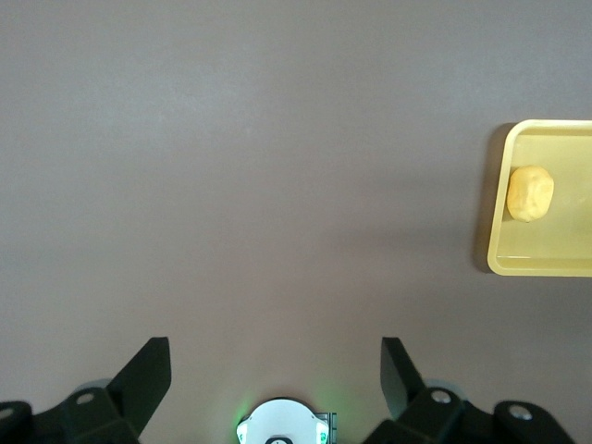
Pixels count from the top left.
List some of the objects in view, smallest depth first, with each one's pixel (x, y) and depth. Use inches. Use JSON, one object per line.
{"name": "yellow potato", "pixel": [531, 188], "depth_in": 22.3}
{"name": "yellow plastic tray", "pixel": [559, 243], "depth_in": 24.2}
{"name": "white round device", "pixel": [281, 421], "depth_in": 27.6}

